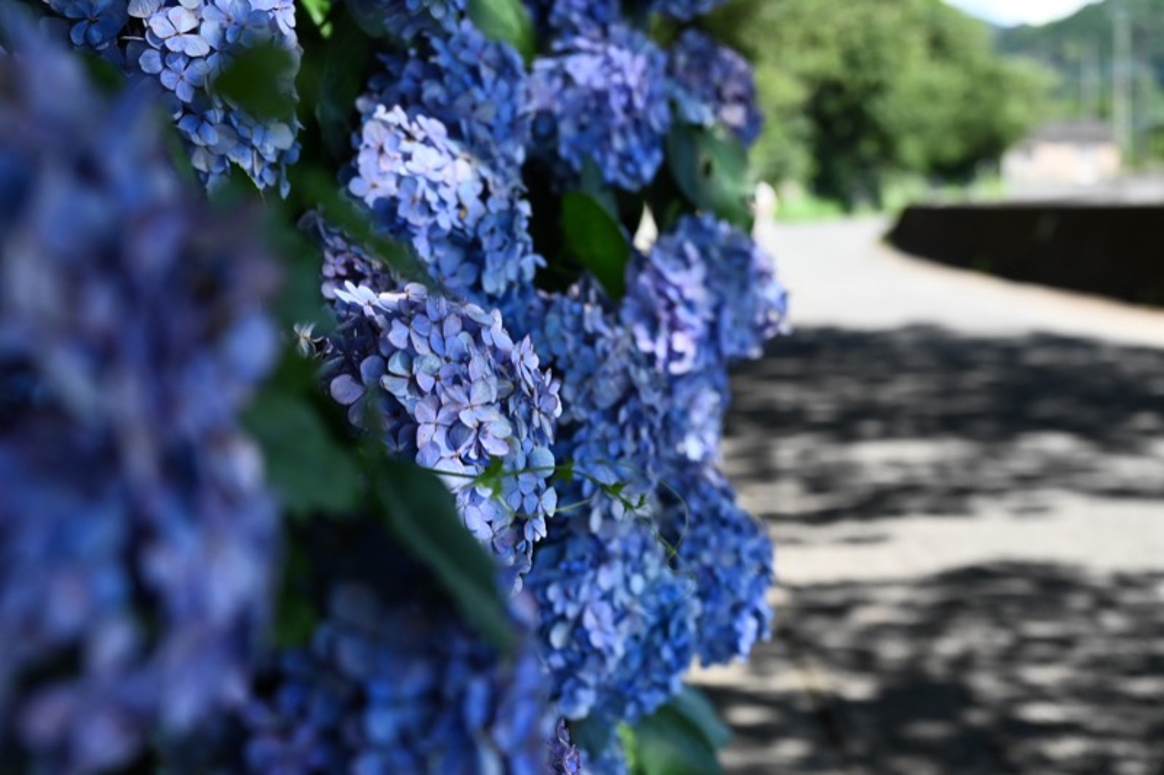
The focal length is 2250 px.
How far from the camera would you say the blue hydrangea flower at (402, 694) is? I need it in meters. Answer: 1.156 m
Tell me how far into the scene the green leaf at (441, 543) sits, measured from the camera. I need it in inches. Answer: 45.7 in
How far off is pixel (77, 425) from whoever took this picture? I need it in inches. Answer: 38.5 in
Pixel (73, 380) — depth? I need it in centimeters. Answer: 95.5 cm
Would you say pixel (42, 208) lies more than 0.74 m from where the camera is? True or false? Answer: True
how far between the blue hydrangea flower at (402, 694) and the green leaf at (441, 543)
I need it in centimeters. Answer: 8.0 cm
